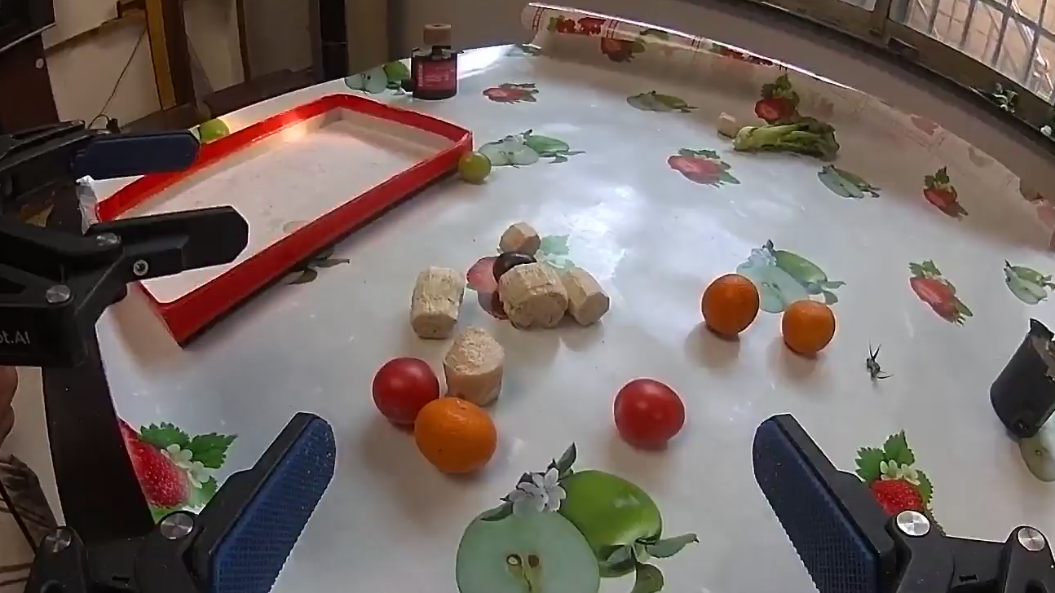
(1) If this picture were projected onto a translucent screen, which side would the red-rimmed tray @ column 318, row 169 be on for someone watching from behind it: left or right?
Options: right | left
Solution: right
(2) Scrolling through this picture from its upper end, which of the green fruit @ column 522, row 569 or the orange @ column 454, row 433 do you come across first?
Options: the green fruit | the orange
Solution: the orange
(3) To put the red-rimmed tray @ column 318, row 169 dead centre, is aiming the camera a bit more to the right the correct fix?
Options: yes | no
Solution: no
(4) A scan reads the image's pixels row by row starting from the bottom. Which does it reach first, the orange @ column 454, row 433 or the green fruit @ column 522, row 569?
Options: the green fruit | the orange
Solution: the green fruit
